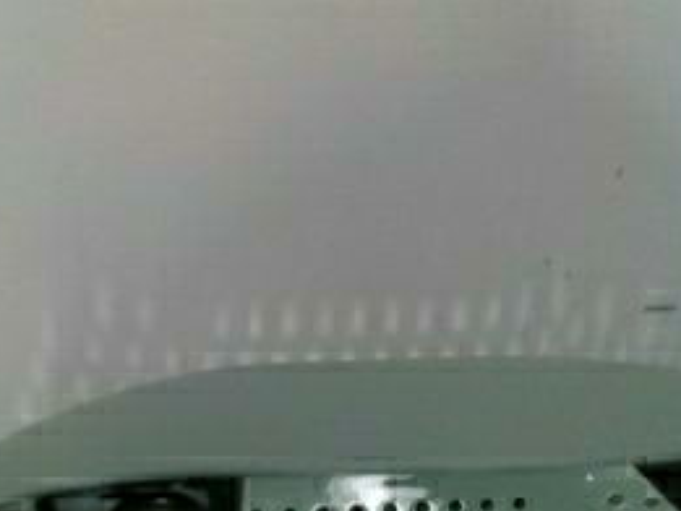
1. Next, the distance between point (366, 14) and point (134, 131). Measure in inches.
2.3 inches
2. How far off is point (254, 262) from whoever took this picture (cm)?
18.7 centimetres
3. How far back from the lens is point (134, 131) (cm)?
18.1 centimetres
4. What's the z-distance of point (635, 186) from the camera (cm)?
19.0 centimetres
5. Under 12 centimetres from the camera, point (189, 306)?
nope
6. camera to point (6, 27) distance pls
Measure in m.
0.181 metres
